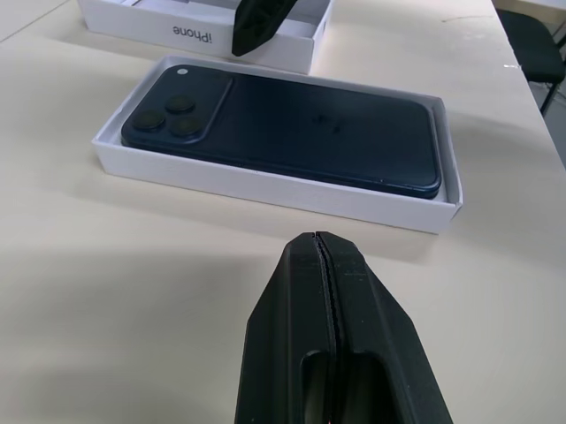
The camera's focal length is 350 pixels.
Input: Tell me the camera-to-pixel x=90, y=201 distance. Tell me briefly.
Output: Maybe 165 mm.
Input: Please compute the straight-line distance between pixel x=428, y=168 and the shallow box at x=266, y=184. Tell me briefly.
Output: About 79 mm.
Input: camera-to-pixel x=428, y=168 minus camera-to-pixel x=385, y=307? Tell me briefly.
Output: Looks like 103 mm.
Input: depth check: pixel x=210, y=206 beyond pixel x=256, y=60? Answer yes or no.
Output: No.
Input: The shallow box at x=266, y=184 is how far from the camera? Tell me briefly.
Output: It's about 162 mm away.
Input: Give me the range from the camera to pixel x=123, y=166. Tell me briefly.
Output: 169 mm from the camera.
